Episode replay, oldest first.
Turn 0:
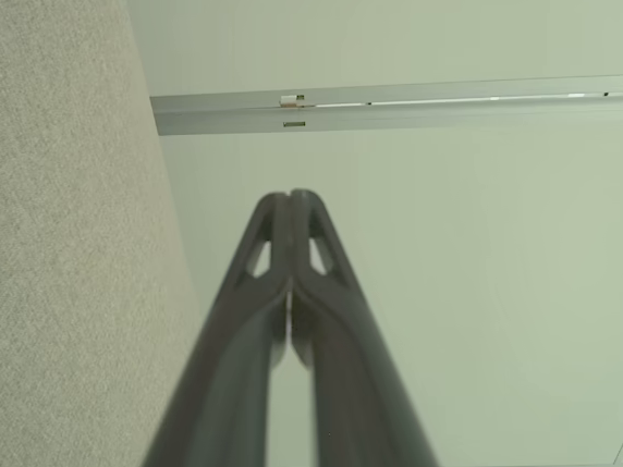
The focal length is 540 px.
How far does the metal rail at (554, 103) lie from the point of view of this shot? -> Around 79.4 centimetres.
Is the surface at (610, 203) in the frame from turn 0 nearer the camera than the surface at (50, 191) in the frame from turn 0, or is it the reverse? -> Should be the surface at (50, 191) in the frame from turn 0.
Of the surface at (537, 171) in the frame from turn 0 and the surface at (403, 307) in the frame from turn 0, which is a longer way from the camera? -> The surface at (403, 307) in the frame from turn 0, I'd say.
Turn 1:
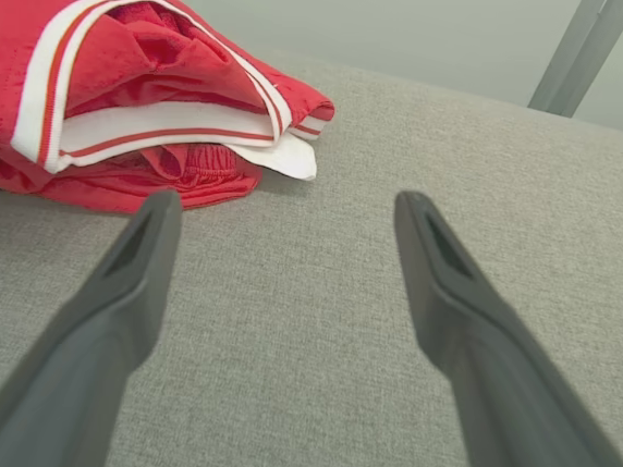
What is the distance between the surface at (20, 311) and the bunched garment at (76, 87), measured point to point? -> approx 10.3 centimetres
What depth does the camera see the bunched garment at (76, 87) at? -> It's 21.0 centimetres away.
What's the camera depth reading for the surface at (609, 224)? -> 36.9 centimetres from the camera.
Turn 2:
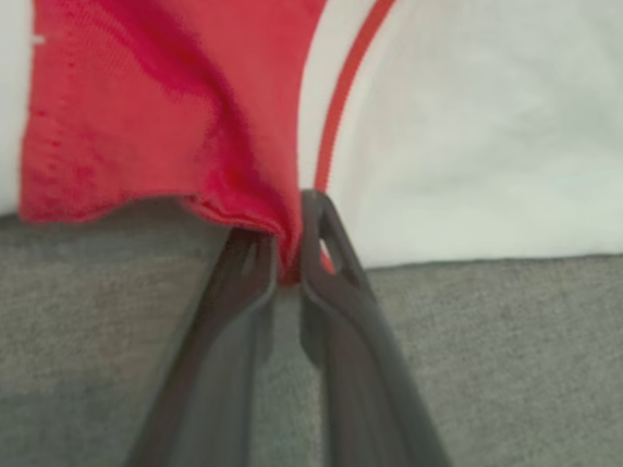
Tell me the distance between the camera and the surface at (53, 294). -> The surface at (53, 294) sits about 9.1 centimetres away.
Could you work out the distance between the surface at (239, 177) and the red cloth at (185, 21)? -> That's roughly 2.8 centimetres.
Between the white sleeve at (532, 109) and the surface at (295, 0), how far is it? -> About 6.7 centimetres.
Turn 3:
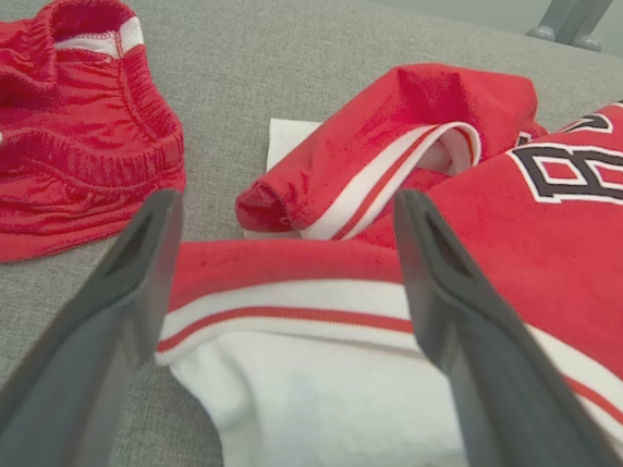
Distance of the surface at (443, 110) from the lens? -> 21.9 centimetres.
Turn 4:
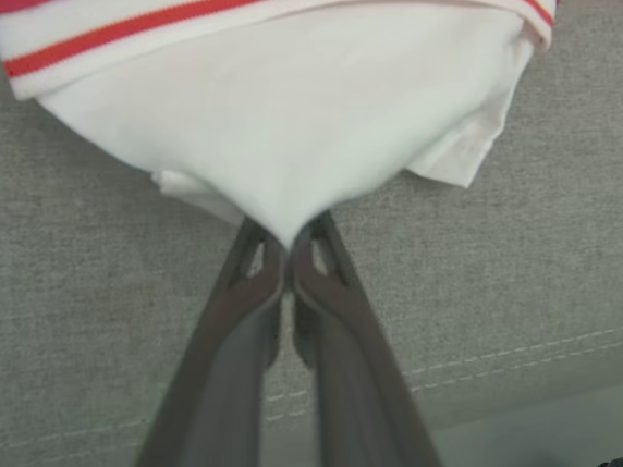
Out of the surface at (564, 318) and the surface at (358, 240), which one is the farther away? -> The surface at (564, 318) is the more distant one.
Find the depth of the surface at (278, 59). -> About 10.9 centimetres from the camera.
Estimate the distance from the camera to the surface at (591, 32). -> It's about 18.9 centimetres away.
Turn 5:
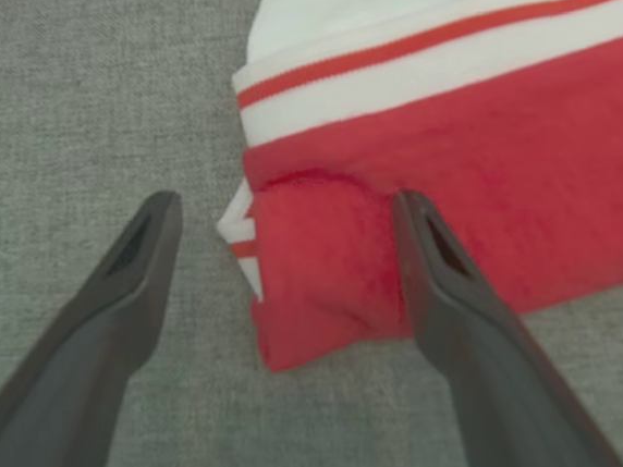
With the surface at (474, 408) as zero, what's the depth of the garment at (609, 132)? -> About 3.5 centimetres further away.
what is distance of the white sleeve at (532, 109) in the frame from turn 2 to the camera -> The depth is 13.1 centimetres.
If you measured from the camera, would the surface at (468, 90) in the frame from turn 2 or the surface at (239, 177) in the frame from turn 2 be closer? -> That's the surface at (239, 177) in the frame from turn 2.
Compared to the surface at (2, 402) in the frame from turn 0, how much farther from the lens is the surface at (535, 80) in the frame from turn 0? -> by 53.0 centimetres
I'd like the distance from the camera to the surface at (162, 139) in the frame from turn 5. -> 12.2 centimetres or so.
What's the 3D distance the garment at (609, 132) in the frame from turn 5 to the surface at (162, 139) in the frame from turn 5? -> Roughly 9.6 centimetres in a straight line.
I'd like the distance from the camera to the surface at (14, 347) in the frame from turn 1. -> 21.9 centimetres, roughly.
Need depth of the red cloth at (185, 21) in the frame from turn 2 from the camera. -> It's roughly 8.5 centimetres from the lens.
